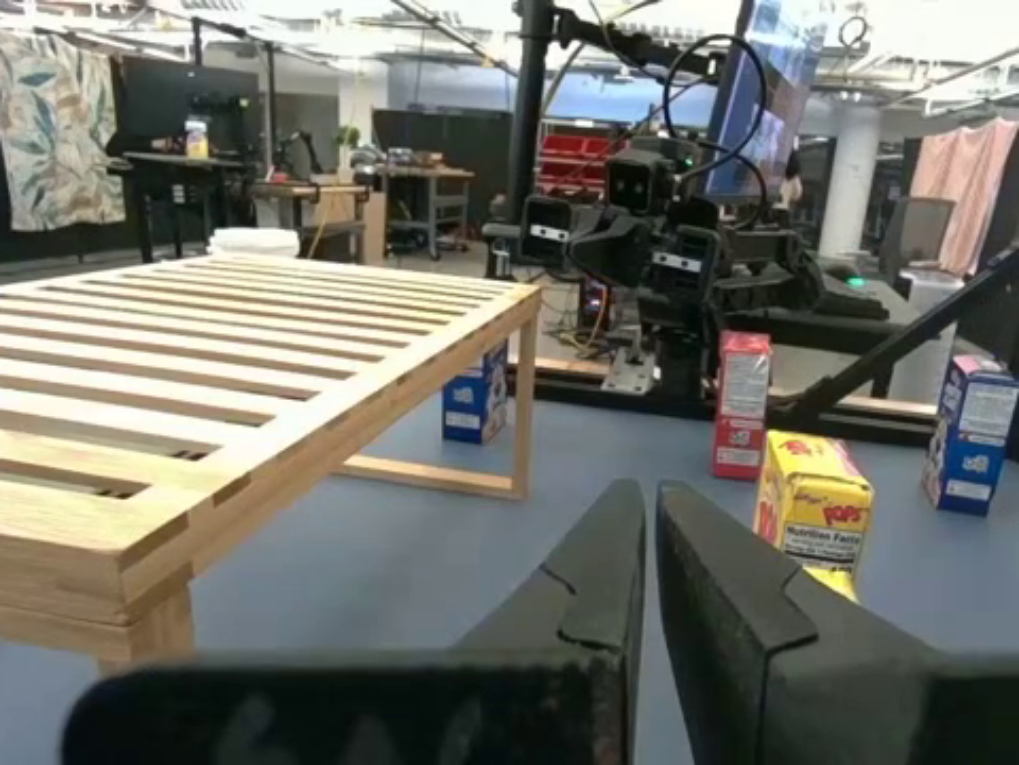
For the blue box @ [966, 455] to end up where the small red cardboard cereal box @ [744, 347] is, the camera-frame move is 7.3 in to the left, 3.6 in up and 0.4 in forward.
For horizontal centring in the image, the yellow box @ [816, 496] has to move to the left.
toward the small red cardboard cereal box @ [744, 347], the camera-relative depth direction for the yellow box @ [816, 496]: farther
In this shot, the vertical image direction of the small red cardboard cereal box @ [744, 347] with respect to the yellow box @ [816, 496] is up.
